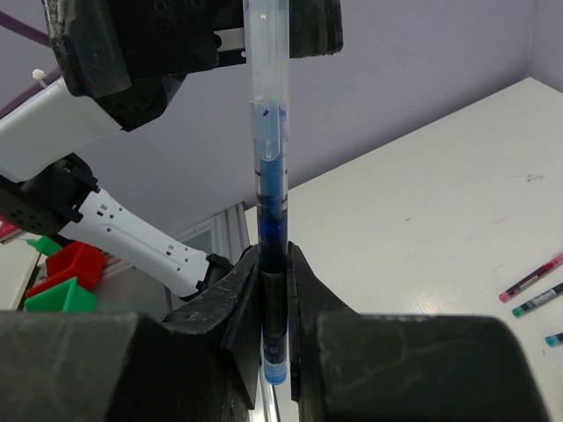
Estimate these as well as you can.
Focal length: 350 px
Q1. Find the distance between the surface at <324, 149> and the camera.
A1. About 31.4 inches.

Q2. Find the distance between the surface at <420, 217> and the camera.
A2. About 24.4 inches.

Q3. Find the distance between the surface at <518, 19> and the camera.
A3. About 27.1 inches.

